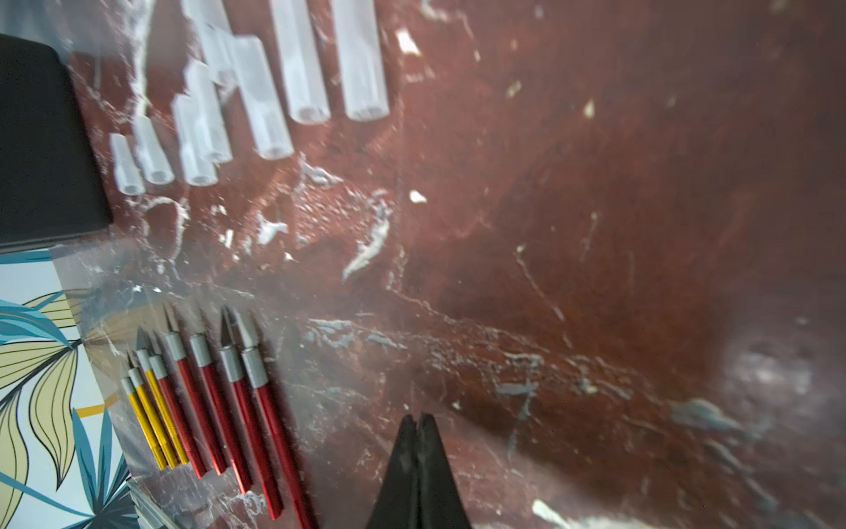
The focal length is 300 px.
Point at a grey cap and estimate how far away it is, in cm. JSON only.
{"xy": [254, 364], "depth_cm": 16.8}
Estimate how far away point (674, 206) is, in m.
0.062
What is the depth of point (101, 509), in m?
0.550
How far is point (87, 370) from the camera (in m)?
0.559
